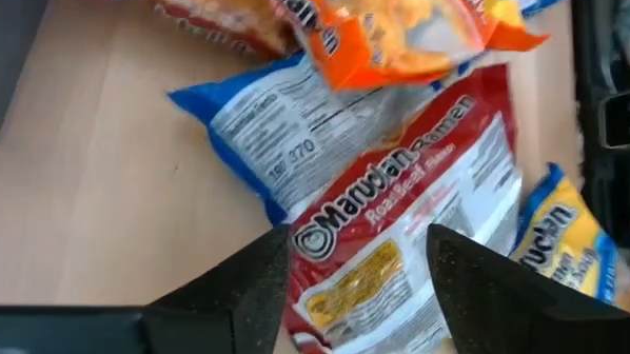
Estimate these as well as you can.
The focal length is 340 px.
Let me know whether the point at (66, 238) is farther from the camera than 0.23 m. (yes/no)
no
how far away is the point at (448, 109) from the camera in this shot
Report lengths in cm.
about 15.3 cm
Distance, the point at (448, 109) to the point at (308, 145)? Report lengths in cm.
about 6.6 cm
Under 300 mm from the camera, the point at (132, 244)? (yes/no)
yes
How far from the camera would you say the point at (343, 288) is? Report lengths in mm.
about 140 mm
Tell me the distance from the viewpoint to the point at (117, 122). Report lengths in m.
about 0.157 m
